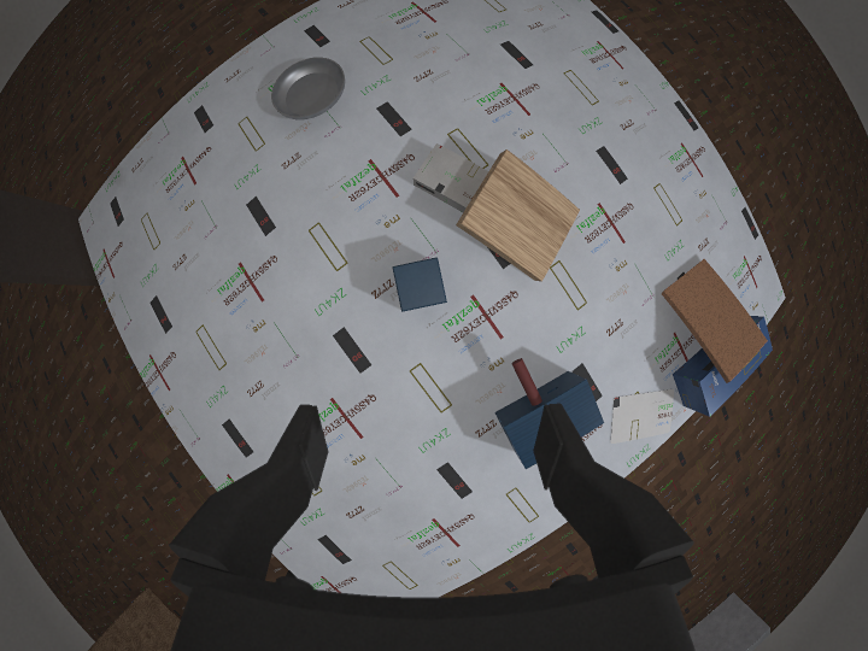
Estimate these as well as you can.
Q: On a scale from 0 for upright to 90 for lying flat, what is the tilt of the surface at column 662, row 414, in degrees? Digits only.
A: 90
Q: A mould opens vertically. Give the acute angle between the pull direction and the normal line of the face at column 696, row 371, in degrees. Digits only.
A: 90
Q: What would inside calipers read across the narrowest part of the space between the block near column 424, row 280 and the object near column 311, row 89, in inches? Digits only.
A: 7.2
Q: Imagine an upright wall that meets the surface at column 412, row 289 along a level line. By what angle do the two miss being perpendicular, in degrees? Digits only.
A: 0
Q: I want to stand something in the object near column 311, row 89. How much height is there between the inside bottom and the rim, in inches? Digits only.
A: 0.6
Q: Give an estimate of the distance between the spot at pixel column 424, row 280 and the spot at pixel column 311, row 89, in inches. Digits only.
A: 10.0
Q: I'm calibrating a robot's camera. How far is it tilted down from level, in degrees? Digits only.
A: 87
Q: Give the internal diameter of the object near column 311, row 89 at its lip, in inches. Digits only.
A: 3.1
